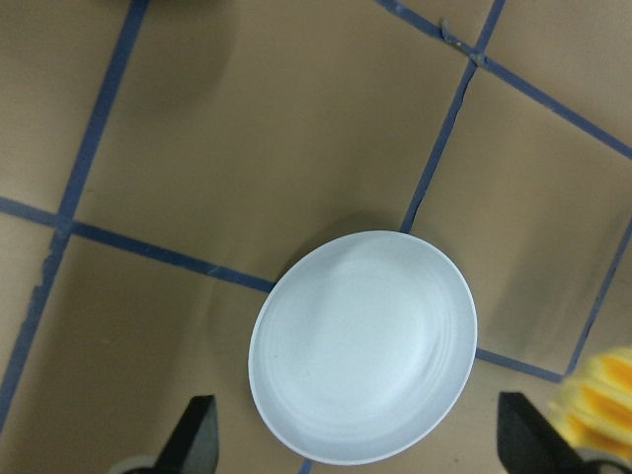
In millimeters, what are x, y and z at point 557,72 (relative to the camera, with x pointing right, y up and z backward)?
(214, 149, -409)

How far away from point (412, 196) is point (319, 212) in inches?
3.27

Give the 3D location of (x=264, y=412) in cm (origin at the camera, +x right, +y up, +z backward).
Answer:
(-4.1, -13.1, -34.6)

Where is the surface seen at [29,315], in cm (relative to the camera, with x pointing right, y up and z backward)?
(-19.7, -5.2, -31.1)

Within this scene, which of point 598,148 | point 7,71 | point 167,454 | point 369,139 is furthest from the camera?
point 598,148

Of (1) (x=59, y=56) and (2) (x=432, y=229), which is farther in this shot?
(2) (x=432, y=229)

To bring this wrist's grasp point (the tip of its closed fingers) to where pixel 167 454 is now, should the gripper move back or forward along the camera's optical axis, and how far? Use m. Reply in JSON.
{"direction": "back", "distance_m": 0.047}

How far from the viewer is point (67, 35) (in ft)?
0.947

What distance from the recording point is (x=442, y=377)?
0.414m

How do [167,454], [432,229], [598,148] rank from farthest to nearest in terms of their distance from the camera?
[598,148] > [432,229] > [167,454]

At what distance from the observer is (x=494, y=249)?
0.422 meters

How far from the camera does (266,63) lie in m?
0.329

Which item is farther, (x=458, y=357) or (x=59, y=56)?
(x=458, y=357)

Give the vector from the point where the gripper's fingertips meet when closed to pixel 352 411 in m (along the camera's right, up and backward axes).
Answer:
(0.017, -0.095, -0.244)

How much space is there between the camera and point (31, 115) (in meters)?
0.290

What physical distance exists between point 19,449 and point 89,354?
84 mm

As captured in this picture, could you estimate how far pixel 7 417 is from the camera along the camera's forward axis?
31.8 centimetres

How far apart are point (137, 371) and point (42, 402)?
0.066m

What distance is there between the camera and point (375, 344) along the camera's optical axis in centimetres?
40.0

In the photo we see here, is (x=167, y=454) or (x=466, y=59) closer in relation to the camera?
(x=167, y=454)

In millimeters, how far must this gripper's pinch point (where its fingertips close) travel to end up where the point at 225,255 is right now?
208

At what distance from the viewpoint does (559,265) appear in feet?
1.476

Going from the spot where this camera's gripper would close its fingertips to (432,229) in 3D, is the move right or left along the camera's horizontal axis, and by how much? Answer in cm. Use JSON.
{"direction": "right", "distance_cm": 8.6}

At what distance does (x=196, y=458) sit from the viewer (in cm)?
12.3

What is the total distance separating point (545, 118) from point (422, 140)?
0.128 m
